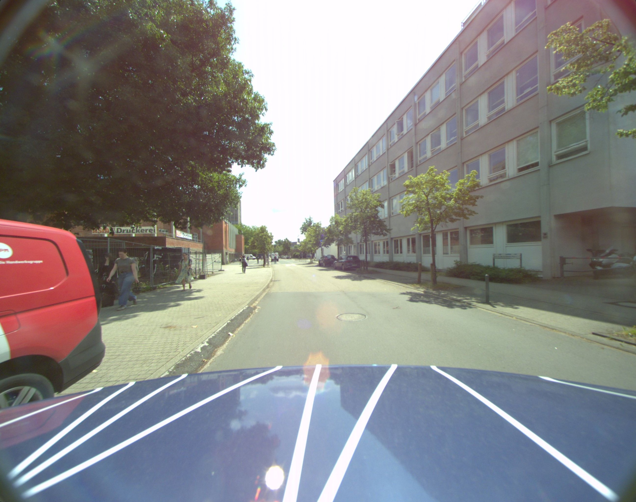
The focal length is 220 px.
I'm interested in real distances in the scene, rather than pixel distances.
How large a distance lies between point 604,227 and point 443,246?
7.50 meters

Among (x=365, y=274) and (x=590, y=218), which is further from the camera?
(x=365, y=274)

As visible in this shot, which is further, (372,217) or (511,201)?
(372,217)

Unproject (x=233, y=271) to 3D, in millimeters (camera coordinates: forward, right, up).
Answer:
(24567, -9384, -2022)

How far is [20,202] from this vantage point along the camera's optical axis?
1147cm

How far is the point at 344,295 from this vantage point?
8.88 m

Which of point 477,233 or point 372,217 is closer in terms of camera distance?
point 477,233

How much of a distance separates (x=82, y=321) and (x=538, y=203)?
15.6 meters

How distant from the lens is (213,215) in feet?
57.5

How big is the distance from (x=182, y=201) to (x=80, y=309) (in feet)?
46.2

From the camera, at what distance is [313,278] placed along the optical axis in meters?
15.9

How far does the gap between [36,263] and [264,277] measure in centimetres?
1585

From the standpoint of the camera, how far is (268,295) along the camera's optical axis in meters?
9.65

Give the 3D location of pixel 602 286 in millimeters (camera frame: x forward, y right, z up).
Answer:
(8372, 10597, -1246)

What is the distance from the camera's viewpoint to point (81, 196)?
38.7 feet

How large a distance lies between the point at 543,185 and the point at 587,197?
1668 mm

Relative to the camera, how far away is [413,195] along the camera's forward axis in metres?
9.49

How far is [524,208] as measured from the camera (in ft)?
36.7

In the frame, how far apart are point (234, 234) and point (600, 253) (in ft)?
244

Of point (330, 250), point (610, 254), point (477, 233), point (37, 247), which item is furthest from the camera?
point (330, 250)

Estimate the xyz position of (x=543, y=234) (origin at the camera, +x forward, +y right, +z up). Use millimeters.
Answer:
(10375, 10415, 860)

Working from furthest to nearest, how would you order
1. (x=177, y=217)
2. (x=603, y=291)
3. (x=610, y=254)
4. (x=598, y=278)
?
1. (x=177, y=217)
2. (x=598, y=278)
3. (x=610, y=254)
4. (x=603, y=291)

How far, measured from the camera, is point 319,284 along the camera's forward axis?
40.3 feet
